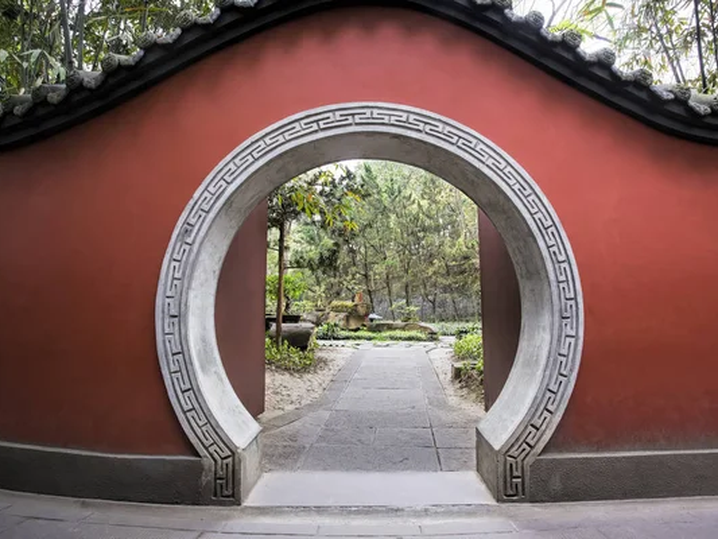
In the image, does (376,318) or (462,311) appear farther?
(462,311)

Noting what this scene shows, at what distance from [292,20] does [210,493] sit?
10.7 feet

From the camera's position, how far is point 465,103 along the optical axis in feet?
8.95

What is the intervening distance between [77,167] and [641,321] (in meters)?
4.05

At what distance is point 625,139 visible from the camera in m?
2.69

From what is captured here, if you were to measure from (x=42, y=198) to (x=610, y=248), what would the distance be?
401 cm

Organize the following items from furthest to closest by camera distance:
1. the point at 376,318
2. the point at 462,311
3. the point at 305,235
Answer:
the point at 462,311 → the point at 376,318 → the point at 305,235

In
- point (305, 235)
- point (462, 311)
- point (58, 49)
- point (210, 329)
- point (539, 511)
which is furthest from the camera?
point (462, 311)

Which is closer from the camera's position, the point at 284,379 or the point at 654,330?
the point at 654,330

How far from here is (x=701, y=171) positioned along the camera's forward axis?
268 cm

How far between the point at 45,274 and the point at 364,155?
8.15 feet

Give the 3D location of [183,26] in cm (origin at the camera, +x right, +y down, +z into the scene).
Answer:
(-115, -160, 261)

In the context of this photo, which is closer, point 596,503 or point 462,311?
point 596,503

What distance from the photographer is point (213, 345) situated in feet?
9.29

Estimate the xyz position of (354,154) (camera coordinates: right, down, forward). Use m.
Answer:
(-0.03, -0.93, 3.19)

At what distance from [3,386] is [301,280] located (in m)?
8.11

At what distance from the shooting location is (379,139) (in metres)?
2.85

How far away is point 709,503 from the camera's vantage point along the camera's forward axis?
242 cm

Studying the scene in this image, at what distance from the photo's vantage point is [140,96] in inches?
111

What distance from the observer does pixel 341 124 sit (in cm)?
272

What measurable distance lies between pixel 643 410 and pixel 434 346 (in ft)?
30.8

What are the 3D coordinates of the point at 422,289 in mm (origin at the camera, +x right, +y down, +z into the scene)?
(3328, 1024, 20508)

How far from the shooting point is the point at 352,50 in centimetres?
279
